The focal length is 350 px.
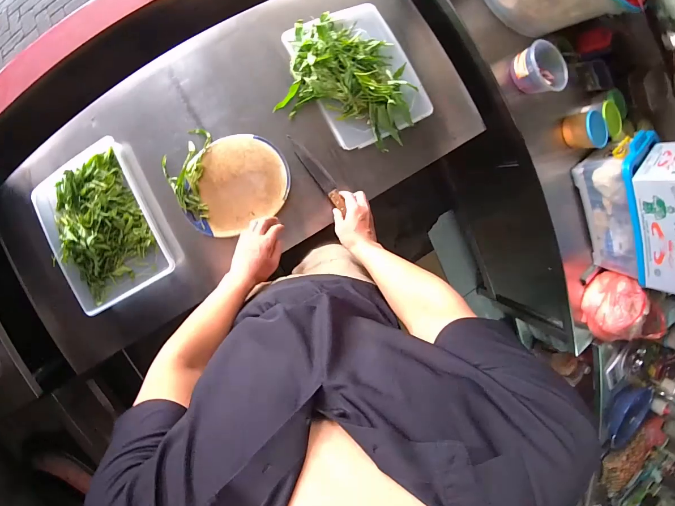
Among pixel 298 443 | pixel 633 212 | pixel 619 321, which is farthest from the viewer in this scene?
pixel 619 321

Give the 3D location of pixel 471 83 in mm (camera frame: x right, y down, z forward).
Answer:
(460, -552, 1002)

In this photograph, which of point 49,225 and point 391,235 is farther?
point 391,235

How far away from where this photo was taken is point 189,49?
0.677 meters

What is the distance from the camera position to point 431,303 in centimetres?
50.3

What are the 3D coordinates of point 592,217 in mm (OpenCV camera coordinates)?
(863, -105, 935)

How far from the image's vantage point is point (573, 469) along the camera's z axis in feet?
0.566

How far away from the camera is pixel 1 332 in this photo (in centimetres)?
58.6

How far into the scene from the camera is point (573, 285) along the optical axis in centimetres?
103.1

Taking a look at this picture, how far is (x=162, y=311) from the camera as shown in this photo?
82.6 cm

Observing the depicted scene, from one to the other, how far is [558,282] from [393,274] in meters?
0.867

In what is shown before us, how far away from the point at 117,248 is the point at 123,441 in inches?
23.12

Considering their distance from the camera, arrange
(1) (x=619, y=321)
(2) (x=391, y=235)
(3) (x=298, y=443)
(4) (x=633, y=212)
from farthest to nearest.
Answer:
1. (2) (x=391, y=235)
2. (1) (x=619, y=321)
3. (4) (x=633, y=212)
4. (3) (x=298, y=443)

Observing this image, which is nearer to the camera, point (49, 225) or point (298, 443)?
point (298, 443)

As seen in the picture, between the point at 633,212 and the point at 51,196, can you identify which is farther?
the point at 633,212

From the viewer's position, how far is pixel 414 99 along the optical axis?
32.52 inches

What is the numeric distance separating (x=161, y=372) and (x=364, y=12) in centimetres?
92.5

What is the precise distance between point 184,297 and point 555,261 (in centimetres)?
119.1

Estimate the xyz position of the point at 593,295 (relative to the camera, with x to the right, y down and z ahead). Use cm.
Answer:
(95.4, 17.1, 102.8)

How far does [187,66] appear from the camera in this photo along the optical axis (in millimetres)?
689

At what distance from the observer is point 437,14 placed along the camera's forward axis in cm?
80.0

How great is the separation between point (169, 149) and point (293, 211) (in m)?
0.342

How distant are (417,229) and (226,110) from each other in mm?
1195
